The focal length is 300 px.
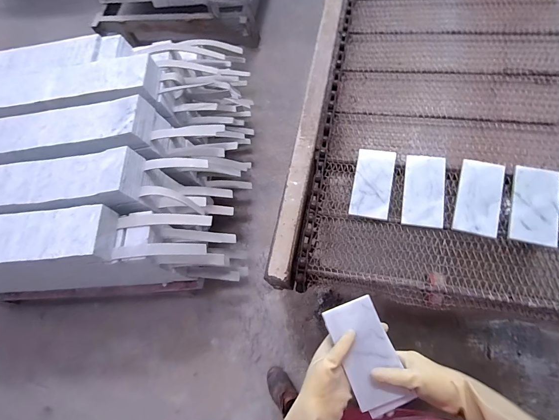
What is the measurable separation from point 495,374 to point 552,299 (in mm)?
841

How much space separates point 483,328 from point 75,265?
170.4 centimetres

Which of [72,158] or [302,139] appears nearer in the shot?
[302,139]

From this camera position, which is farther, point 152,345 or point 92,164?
point 152,345

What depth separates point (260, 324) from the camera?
1330 millimetres

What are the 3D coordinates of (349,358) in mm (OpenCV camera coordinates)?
(107, 224, 443)

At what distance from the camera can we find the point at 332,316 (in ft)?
1.50

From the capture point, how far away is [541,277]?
0.54m

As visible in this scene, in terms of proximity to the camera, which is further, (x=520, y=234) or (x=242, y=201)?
(x=242, y=201)

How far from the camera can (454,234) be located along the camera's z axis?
0.59m

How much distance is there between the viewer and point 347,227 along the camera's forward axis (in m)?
0.64

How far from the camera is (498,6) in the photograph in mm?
822

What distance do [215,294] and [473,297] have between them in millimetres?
1112

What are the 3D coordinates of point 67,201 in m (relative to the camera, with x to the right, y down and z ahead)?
(-0.664, -0.022, 0.981)

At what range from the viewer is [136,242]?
37.72 inches

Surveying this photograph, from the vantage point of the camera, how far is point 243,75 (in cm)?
156.7

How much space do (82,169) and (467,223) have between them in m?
1.09

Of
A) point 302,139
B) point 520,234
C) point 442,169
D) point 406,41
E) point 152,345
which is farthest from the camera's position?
point 152,345

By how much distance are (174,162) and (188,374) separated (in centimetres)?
89.1

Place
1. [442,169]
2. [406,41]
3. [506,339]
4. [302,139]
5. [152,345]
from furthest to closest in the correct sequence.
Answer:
[152,345] → [506,339] → [406,41] → [302,139] → [442,169]

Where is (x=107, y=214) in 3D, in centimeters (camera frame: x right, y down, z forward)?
(-52.7, 1.8, 95.3)

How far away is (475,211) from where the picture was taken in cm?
59.5

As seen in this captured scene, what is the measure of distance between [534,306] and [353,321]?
345 mm
